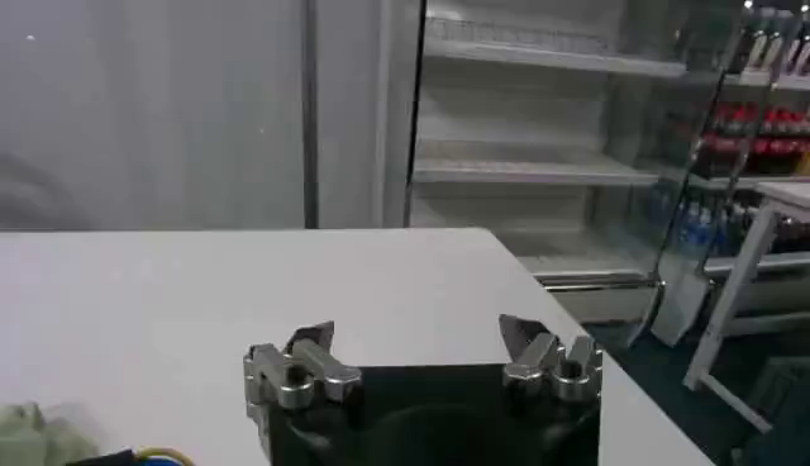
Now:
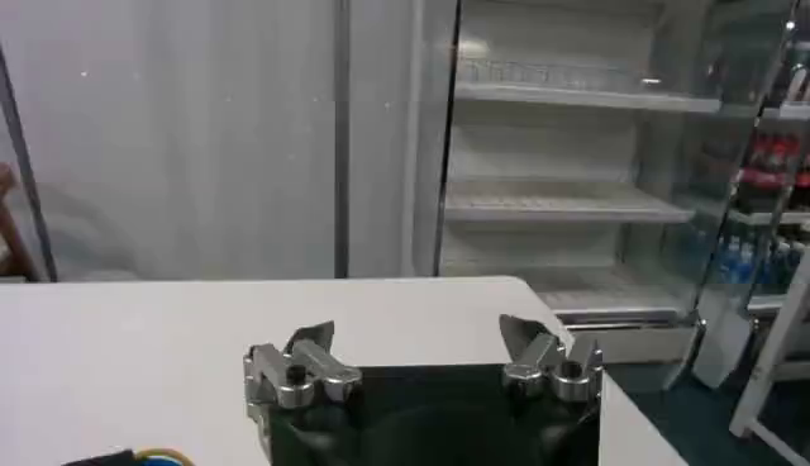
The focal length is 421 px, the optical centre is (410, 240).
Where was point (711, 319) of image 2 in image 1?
[671, 281]
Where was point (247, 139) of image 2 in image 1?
[209, 99]
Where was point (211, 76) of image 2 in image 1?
[168, 29]
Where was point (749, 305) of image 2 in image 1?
[706, 267]
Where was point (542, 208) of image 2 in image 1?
[512, 170]
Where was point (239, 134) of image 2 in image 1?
[201, 93]
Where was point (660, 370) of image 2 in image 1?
[622, 329]
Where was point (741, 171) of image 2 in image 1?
[701, 138]
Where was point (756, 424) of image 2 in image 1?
[708, 378]
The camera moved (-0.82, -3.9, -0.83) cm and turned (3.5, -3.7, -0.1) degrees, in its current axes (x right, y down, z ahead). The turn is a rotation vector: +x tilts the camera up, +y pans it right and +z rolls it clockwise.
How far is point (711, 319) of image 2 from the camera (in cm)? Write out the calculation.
In image 1: (671, 281)
Lens distortion: small
With the camera's turn undone = (671, 281) rotated by (-3.5, 3.7, 0.1) degrees = (713, 310)
Parallax in y = 310 - 319 = -9 px, too small to triangulate
Estimated depth ≈ 155.4 cm
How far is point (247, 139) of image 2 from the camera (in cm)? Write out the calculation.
In image 1: (209, 99)
Lens distortion: small
With the camera's turn undone = (209, 99) rotated by (-3.5, 3.7, 0.1) degrees = (245, 130)
Parallax in y = 130 - 139 = -9 px, too small to triangulate
Estimated depth ≈ 174.8 cm
